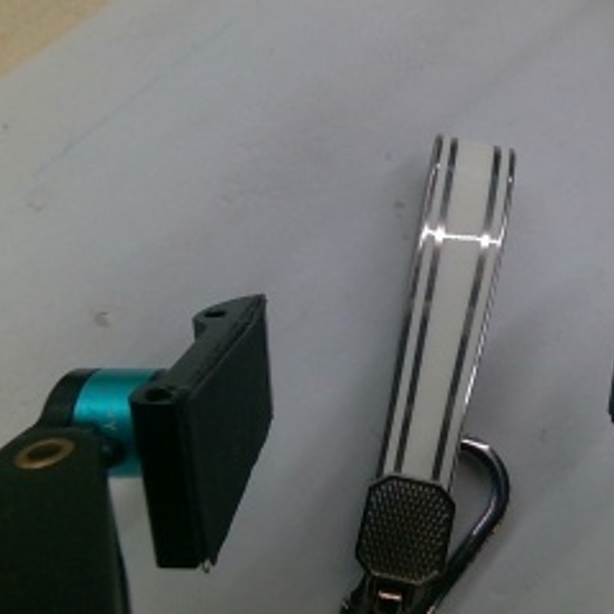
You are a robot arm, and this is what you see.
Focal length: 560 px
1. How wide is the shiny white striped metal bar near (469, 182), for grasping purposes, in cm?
1.6cm
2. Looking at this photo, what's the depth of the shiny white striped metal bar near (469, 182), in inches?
4.7in
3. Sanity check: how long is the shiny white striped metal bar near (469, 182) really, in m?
0.072m
